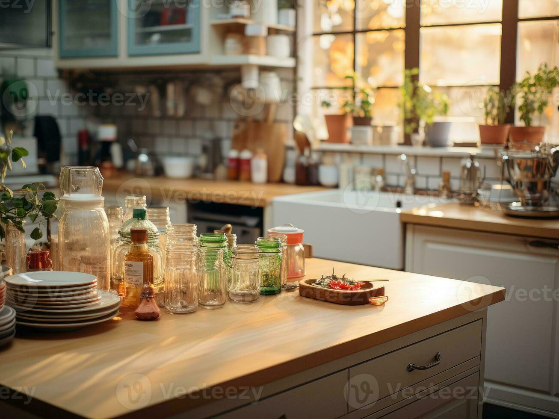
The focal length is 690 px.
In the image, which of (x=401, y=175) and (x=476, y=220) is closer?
(x=476, y=220)

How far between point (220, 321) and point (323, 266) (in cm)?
64

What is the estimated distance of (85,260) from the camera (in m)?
1.69

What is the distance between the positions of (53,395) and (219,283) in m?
0.62

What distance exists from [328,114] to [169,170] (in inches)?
47.8

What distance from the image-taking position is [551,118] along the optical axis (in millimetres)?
3452

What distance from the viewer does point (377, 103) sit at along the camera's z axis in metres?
4.09

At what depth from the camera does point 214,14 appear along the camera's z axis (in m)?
4.05

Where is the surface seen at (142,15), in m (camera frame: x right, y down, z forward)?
(-0.87, -1.23, 4.37)

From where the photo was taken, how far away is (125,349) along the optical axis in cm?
135

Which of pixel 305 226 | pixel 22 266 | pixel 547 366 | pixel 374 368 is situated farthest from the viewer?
pixel 305 226

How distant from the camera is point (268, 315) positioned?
1.59 metres

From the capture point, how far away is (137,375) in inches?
47.3

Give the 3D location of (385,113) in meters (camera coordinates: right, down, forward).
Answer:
(0.63, -0.57, 4.07)

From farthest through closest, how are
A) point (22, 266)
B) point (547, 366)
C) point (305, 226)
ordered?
point (305, 226)
point (547, 366)
point (22, 266)

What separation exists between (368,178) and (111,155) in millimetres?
1980

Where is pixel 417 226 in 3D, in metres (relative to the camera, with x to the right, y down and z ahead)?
(0.62, 0.08, 3.08)

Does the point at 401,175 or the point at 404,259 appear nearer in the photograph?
the point at 404,259

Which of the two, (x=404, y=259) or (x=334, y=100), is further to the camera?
(x=334, y=100)

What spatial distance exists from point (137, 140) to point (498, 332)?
3122mm

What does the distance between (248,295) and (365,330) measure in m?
0.34

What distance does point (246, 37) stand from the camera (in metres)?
4.02

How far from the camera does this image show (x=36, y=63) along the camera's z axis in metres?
4.71
